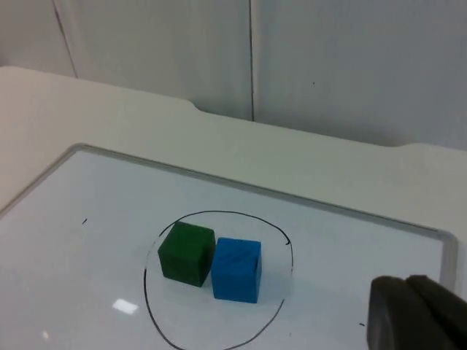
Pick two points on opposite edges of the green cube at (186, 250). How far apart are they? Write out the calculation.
Actual span ≈ 6.6 cm
Endpoints: (178, 281), (193, 225)
Span in pixels = √((193 − 178)² + (281 − 225)²) = 58 px
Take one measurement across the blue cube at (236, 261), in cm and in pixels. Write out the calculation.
Actual span ≈ 6.8 cm
Endpoints: (232, 300), (239, 239)
Span in pixels = √((239 − 232)² + (300 − 239)²) = 61 px
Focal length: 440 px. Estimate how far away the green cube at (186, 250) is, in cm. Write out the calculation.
Distance from the camera = focal length × actual span ÷ span in pixels = 440 × 6.6 ÷ 58 = 50.1 cm
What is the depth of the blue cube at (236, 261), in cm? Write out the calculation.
Distance from the camera = focal length × actual span ÷ span in pixels = 440 × 6.8 ÷ 61 = 49.0 cm
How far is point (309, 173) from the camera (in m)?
0.669
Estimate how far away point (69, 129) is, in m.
0.794
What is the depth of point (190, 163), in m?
0.702
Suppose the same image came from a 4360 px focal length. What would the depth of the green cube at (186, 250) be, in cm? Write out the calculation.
Distance from the camera = focal length × actual span ÷ span in pixels = 4360 × 6.6 ÷ 58 = 496.1 cm
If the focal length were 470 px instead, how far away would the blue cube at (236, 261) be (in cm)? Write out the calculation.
Distance from the camera = focal length × actual span ÷ span in pixels = 470 × 6.8 ÷ 61 = 52.4 cm
